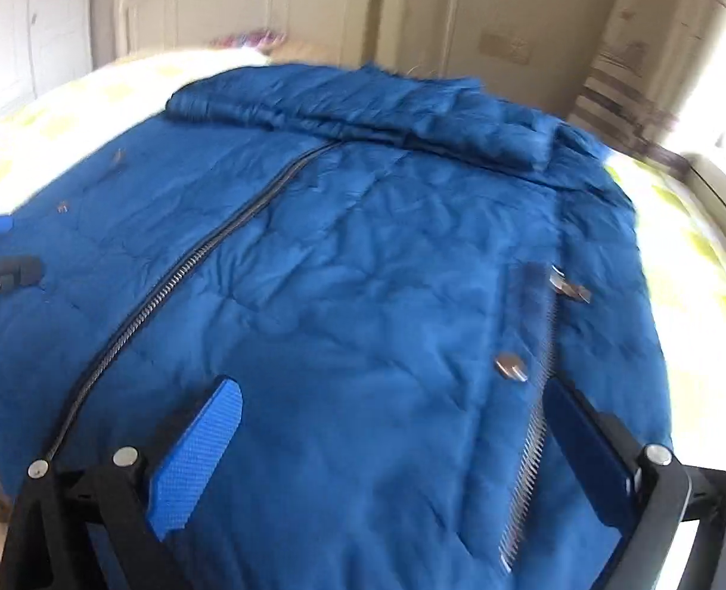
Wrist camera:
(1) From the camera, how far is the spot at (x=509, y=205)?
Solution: 25.1 cm
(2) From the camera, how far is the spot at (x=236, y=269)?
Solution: 18.3 cm
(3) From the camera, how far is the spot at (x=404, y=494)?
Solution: 11.4 cm
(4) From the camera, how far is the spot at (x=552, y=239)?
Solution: 22.8 cm
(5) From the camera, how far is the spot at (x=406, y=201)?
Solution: 24.1 cm
